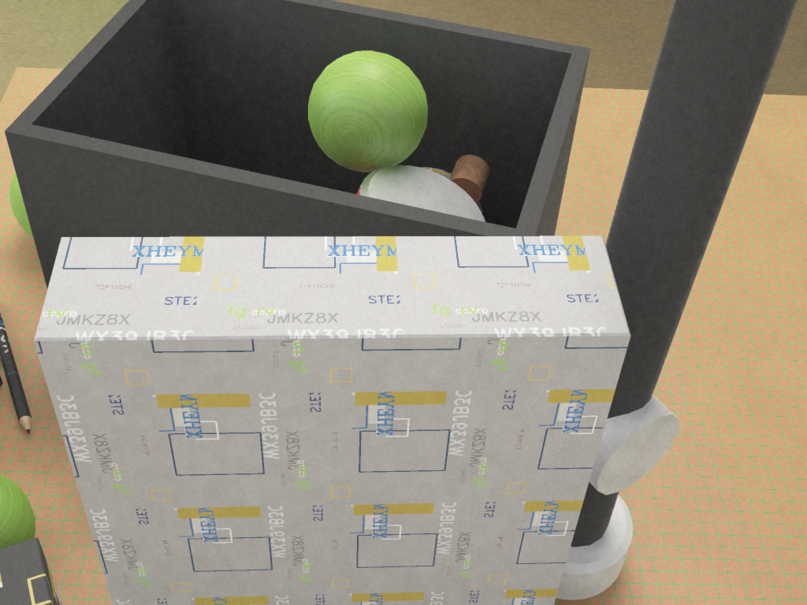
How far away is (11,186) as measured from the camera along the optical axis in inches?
29.05

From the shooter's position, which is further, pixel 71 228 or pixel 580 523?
pixel 71 228

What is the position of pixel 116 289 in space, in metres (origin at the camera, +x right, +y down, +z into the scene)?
(-0.101, -0.005, 0.371)

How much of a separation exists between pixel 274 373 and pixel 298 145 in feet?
1.44

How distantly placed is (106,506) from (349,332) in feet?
0.45

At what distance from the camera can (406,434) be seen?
0.40 m

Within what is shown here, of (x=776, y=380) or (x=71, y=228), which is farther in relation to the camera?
(x=776, y=380)

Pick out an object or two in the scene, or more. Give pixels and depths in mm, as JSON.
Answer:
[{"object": "box", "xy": [332, 413], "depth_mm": 388}]

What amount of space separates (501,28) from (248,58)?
163.2cm

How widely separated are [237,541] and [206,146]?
43.5 cm

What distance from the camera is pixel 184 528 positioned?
436 millimetres

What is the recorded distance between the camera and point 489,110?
718 millimetres

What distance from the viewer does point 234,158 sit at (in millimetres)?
812

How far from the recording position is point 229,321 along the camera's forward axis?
36.2 cm

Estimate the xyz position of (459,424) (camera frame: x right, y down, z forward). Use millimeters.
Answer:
(21, 46, 397)

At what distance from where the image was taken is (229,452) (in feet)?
1.32

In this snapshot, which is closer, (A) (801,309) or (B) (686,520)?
(B) (686,520)

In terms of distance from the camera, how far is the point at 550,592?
1.605 feet
